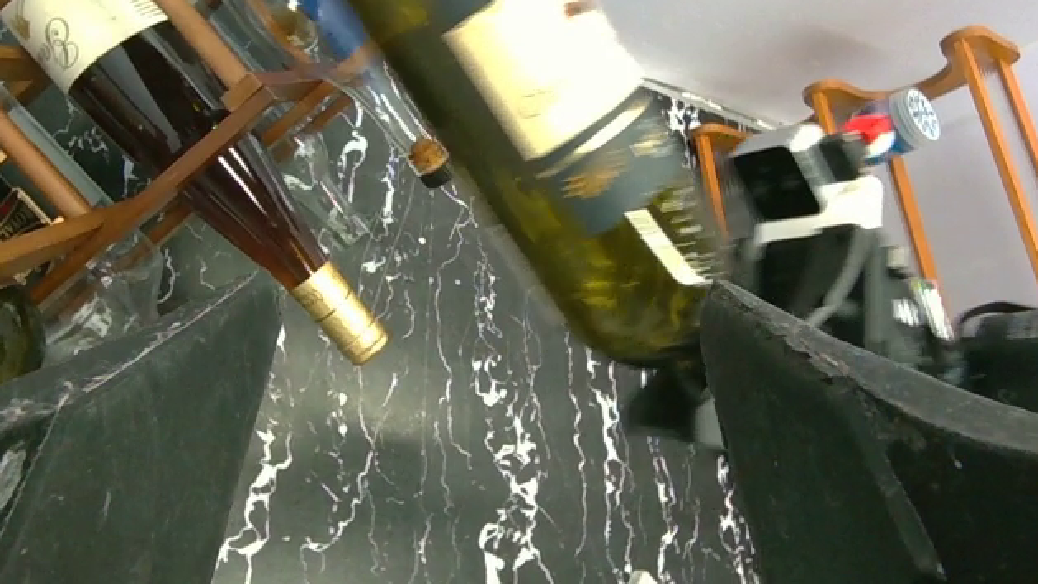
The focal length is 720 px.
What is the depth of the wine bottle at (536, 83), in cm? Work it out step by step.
Real size: about 6.6 cm
Opposite edges: (446, 140), (614, 35)
Size in the image = sqrt((614 - 446)^2 + (140 - 35)^2) = 198 px
Depth = focal length * real size / size in the image = 720 * 6.6 / 198 = 24.0 cm
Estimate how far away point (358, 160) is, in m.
0.625
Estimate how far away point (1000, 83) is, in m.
0.741
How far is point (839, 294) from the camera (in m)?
0.291
